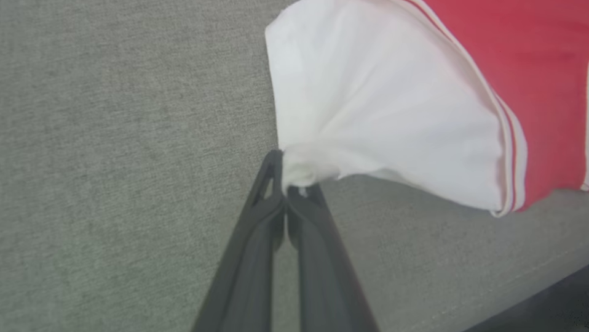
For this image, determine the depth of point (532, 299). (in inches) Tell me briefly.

Relative to the camera, point (532, 299) sits at a depth of 6.6in.

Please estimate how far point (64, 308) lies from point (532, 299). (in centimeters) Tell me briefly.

From point (64, 308) to point (532, 299) it is 23.7cm.

